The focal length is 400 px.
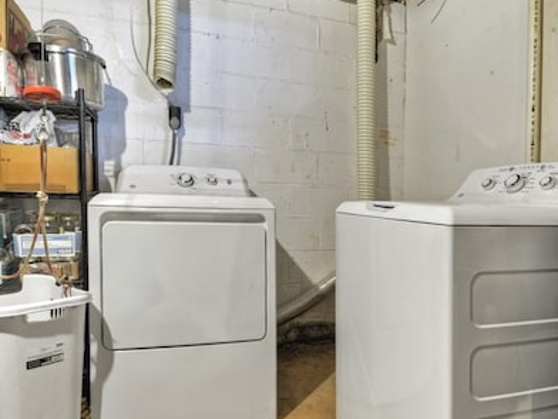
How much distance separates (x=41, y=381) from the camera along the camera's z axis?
1263mm

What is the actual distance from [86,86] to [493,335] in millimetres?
1893

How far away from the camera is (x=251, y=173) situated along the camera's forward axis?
97.9 inches

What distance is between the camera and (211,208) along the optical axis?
157 cm

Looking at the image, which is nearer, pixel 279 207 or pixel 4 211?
pixel 4 211

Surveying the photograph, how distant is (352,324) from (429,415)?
1.52ft

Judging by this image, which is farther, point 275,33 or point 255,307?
point 275,33

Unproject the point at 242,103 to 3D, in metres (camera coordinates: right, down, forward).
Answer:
(-0.22, -0.64, 2.49)

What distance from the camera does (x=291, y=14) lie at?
2570 millimetres

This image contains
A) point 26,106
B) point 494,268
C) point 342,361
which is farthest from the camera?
point 26,106

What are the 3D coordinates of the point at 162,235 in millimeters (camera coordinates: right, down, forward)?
(-438, 104, 1525)

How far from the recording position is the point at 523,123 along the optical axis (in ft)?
6.27

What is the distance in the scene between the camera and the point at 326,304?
2.63m

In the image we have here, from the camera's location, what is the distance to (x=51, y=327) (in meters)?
1.28

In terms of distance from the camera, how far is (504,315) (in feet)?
3.33

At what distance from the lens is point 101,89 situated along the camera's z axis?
1958mm

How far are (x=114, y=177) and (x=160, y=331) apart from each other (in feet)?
3.45

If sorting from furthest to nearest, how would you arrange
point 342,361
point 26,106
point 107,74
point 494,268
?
point 107,74 > point 26,106 > point 342,361 > point 494,268

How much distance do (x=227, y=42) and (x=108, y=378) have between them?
6.36 feet

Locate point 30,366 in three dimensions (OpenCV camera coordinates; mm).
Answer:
(-768, 490, 1238)

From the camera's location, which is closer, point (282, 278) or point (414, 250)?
point (414, 250)

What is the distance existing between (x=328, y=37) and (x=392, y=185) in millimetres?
1065

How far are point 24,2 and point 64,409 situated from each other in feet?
6.68
